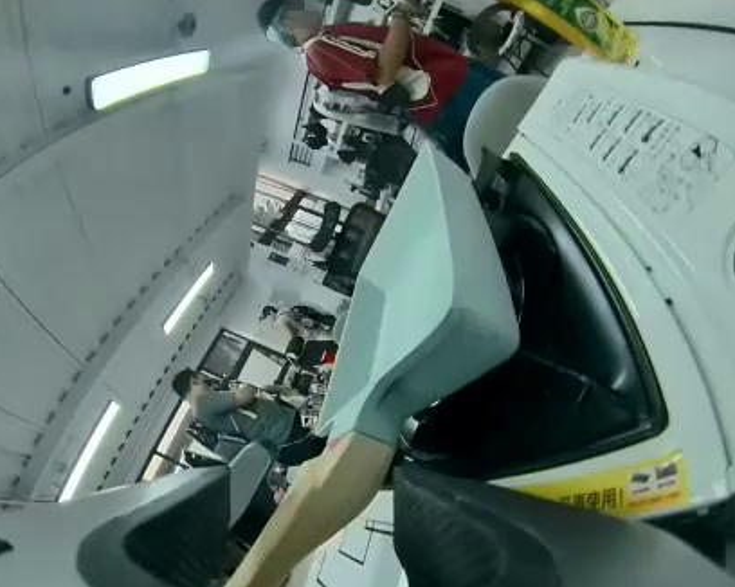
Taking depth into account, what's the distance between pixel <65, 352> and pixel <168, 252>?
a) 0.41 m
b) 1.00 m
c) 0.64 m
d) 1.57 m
d) 1.57 m
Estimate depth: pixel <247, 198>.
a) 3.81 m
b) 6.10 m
a) 3.81 m
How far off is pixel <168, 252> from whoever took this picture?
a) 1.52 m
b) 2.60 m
b) 2.60 m
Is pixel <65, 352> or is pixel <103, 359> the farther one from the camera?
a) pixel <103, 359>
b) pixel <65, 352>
a) pixel <103, 359>
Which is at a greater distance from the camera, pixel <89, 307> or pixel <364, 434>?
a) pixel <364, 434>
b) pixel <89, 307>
b) pixel <89, 307>
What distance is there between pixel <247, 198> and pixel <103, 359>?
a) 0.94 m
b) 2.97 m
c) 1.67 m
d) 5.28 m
b) 2.97 m
